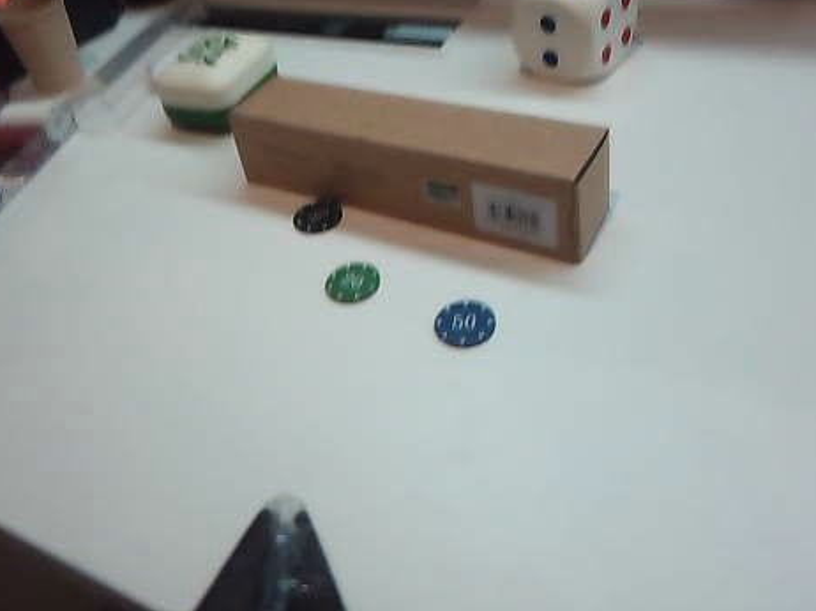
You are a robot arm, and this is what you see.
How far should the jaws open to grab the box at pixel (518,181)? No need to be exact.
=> ~87mm
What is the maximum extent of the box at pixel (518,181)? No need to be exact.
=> ~295mm
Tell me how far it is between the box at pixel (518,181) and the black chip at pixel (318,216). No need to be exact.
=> ~173mm
